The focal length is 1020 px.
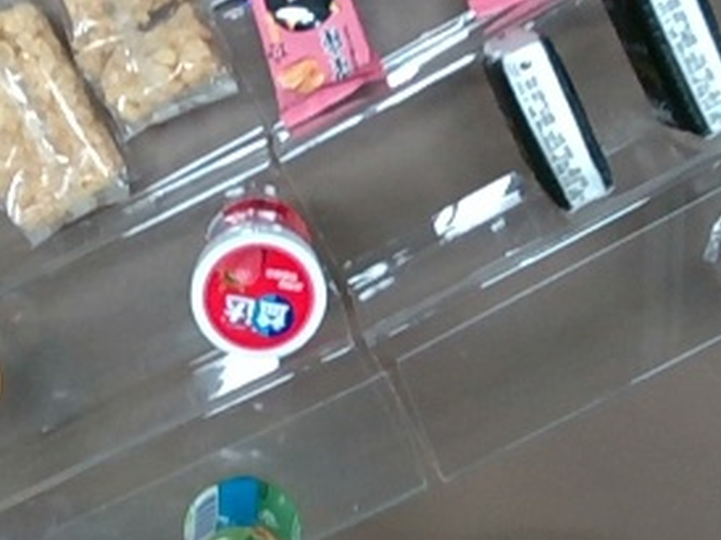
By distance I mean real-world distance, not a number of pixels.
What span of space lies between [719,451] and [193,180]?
353 millimetres

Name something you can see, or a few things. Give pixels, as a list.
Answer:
- clear acrylic stepped rack (464, 372)

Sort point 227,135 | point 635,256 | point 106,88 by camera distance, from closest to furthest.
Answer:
1. point 106,88
2. point 227,135
3. point 635,256

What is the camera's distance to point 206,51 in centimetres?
49.5

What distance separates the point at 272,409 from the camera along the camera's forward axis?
60.1cm

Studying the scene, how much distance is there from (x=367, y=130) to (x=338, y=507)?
0.226 m

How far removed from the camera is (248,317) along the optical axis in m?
0.413

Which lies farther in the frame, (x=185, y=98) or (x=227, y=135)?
(x=227, y=135)

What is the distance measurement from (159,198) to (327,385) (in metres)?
0.148

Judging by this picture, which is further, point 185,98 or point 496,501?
point 496,501

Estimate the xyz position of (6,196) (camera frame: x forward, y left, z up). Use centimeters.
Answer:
(51.7, 18.6, 3.9)

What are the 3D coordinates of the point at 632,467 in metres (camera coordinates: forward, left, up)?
(0.632, -0.161, -0.117)

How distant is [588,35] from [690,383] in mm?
218

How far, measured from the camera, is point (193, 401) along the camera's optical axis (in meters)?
0.587

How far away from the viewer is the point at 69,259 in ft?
1.855

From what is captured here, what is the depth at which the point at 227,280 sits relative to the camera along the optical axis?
0.408 meters

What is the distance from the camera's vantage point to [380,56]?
558 millimetres

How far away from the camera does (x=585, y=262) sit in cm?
59.6
